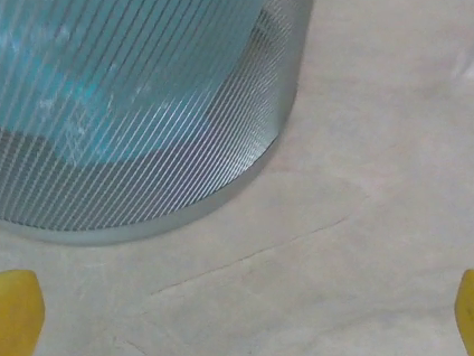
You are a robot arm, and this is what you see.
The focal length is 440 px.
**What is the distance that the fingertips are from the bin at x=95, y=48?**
82 mm.

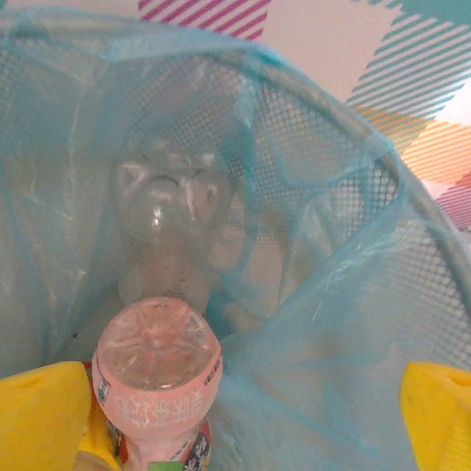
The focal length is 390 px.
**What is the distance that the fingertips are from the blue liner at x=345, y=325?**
105 mm.

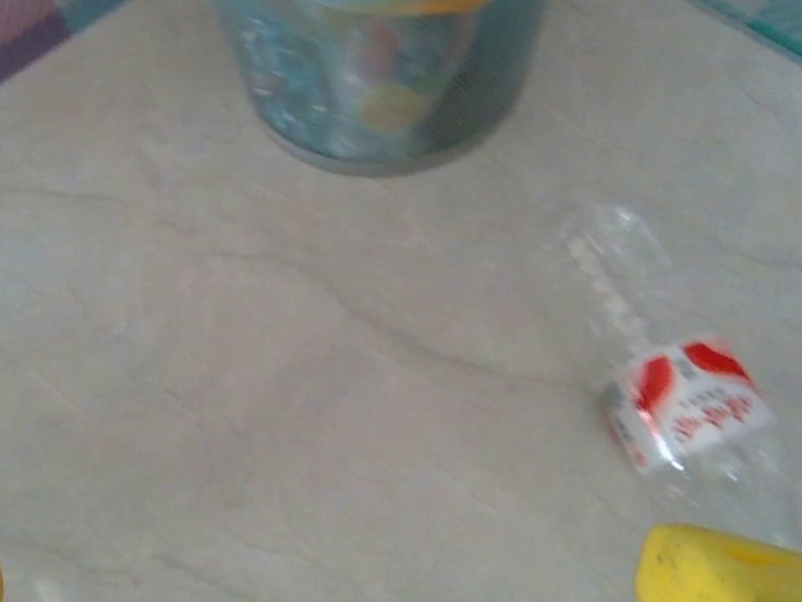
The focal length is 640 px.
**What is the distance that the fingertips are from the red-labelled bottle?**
270 mm.

